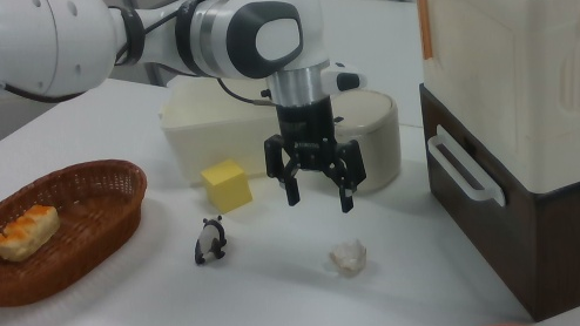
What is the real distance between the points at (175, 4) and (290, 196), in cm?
31.4
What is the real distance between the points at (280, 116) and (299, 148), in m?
0.06
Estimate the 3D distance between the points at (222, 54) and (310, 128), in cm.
17.3
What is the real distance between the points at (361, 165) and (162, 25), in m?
0.31
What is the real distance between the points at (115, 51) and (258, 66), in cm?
18.5
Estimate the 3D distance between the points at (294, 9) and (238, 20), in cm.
8.2
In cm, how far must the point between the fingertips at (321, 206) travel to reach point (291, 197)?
4.6
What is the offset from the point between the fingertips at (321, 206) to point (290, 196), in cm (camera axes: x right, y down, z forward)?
-4.4, -1.5, 0.6
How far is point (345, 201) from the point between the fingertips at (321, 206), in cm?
5.4
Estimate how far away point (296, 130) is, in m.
0.94
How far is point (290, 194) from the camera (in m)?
1.02
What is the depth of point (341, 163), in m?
0.98
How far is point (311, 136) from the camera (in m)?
0.94
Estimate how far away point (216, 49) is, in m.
0.81
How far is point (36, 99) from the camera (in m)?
0.65
